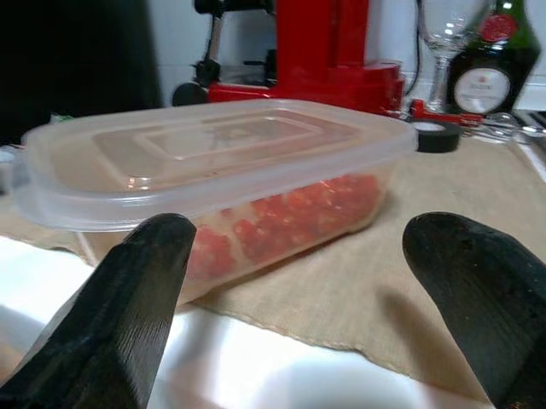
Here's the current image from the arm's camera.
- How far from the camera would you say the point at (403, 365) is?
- approx. 12.2 centimeters
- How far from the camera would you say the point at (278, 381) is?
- approx. 11.9 centimeters
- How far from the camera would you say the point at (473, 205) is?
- approx. 23.4 centimeters
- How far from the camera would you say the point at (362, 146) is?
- approx. 16.5 centimeters
